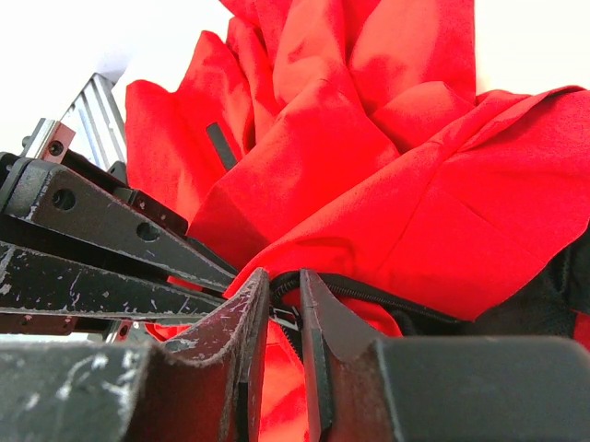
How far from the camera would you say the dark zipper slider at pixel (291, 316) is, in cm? 15.1cm
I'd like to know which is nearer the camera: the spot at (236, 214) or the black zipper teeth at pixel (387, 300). the black zipper teeth at pixel (387, 300)
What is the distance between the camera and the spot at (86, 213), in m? 0.130m
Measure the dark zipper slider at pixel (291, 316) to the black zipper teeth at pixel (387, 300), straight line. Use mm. 43mm
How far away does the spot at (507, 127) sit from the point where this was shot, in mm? 155mm
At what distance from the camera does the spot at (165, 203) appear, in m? 0.344m
